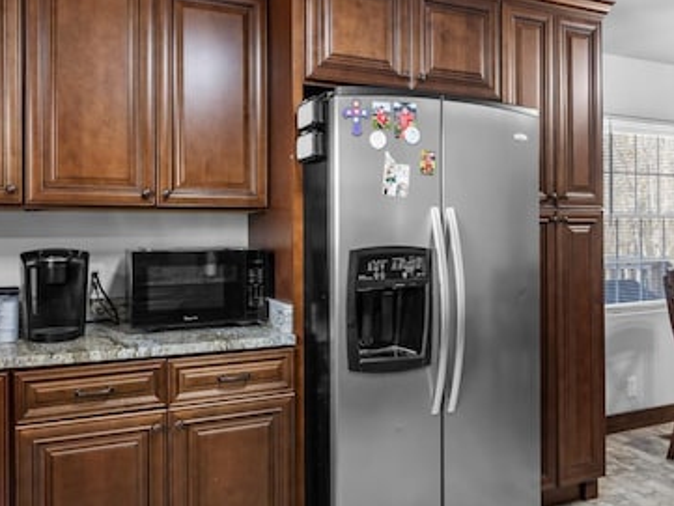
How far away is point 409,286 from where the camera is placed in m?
2.18

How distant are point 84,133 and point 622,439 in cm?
353

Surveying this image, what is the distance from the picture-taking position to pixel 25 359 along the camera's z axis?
6.32 feet

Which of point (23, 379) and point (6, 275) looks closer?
point (23, 379)

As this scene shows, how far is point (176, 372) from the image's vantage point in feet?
6.99

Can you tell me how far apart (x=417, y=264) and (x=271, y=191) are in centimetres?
72

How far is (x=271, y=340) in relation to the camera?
7.48 ft

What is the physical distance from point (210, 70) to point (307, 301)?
1.02 m

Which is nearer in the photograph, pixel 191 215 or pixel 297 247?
pixel 297 247

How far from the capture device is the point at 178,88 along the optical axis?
240 cm

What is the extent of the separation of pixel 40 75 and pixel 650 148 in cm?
372

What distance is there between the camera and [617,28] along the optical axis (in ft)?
11.3

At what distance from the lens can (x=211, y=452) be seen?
2186 millimetres

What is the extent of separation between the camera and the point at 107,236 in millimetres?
2639

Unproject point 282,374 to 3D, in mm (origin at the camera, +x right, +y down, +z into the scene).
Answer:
(-207, 458, 2300)

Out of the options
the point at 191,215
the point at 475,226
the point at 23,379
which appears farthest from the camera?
the point at 191,215

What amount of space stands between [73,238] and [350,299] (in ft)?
4.22

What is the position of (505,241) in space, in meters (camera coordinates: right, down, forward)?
(0.64, -0.04, 2.36)

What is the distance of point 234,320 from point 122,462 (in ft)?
2.23

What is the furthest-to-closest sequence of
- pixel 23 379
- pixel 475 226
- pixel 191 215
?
pixel 191 215 > pixel 475 226 > pixel 23 379

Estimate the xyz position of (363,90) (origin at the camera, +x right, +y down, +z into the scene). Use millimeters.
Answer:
(87, -556, 2091)

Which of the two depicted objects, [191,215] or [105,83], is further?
[191,215]

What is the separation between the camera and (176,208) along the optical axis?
8.00 ft
